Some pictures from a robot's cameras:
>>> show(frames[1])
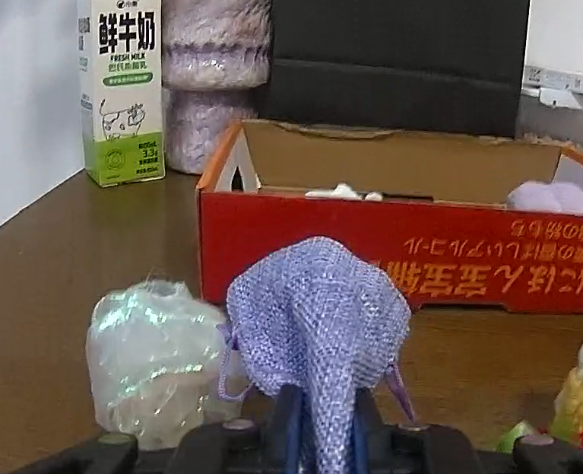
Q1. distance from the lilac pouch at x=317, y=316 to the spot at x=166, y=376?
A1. Around 72 mm, point to point.

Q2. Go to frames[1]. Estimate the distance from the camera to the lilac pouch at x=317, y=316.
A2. I'd say 159 mm.

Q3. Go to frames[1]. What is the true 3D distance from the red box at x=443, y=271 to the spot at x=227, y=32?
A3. Straight line: 348 mm.

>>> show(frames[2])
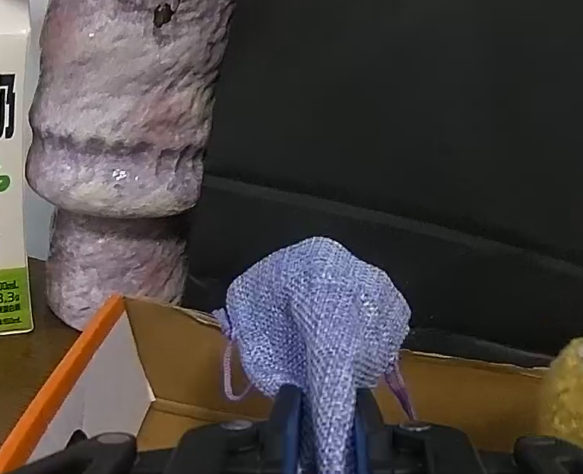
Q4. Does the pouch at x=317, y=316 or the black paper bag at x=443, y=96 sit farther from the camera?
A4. The black paper bag, by depth.

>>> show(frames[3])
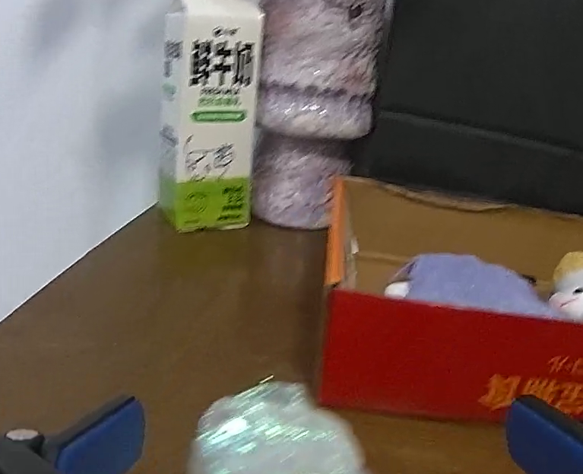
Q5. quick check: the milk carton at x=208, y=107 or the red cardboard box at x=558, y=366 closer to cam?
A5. The red cardboard box, by the look of it.

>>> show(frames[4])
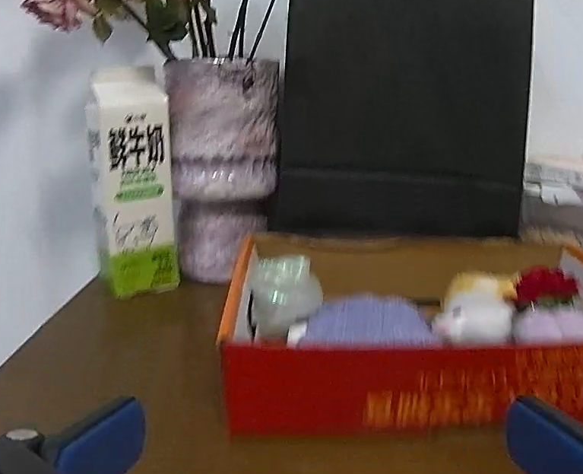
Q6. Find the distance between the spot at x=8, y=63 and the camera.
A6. About 702 mm from the camera.

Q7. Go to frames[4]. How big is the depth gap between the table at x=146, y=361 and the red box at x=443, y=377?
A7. It's 118 mm deeper.

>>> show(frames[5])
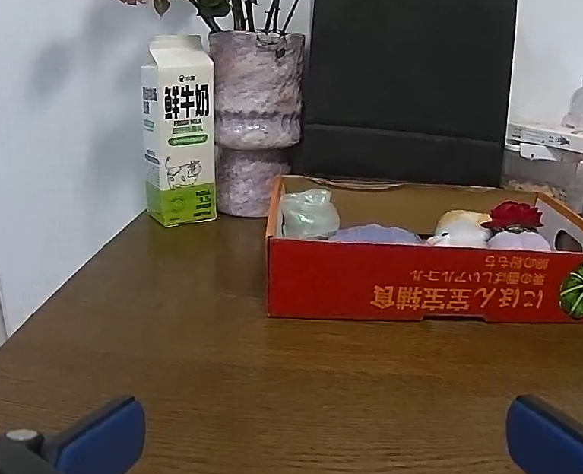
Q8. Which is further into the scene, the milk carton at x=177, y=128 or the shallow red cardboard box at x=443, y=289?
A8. That's the milk carton.

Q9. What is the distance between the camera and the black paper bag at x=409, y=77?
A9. 680 mm or so.

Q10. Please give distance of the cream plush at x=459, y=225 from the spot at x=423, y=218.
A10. Just about 134 mm.

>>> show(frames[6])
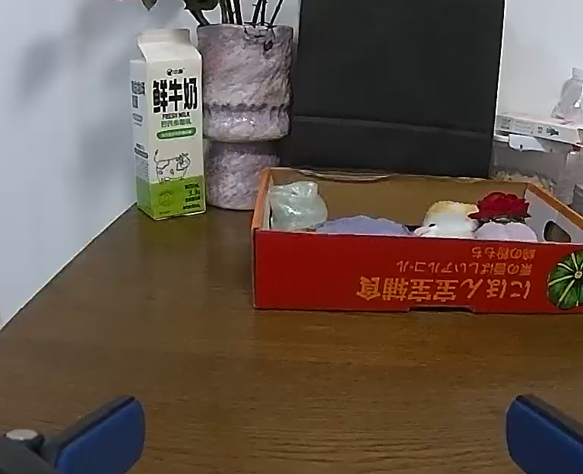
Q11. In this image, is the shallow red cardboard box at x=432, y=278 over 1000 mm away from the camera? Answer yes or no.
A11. no

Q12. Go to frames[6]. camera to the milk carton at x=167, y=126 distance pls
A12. The depth is 678 mm.

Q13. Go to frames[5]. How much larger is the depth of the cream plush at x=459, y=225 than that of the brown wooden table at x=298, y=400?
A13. The cream plush at x=459, y=225 is 182 mm farther back.

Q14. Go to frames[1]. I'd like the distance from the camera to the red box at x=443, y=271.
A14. 332 mm.

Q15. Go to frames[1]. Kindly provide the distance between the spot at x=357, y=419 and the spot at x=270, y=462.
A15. That's roughly 34 mm.

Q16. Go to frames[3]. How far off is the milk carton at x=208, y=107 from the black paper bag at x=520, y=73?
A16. 288 mm or so.

